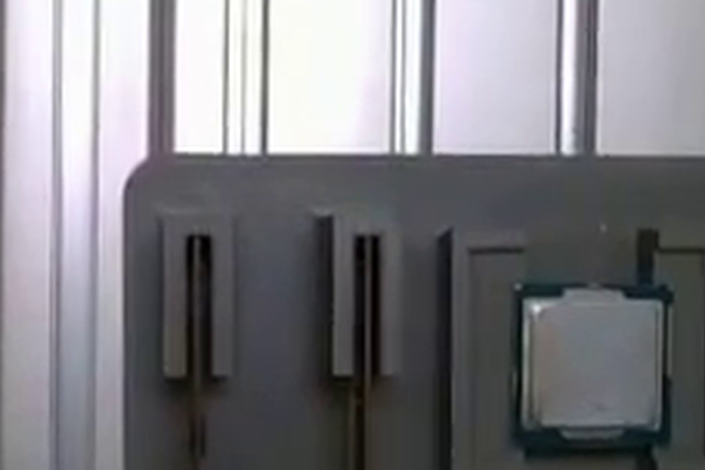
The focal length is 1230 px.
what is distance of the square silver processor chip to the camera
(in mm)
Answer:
272 mm
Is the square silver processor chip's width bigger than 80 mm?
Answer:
No
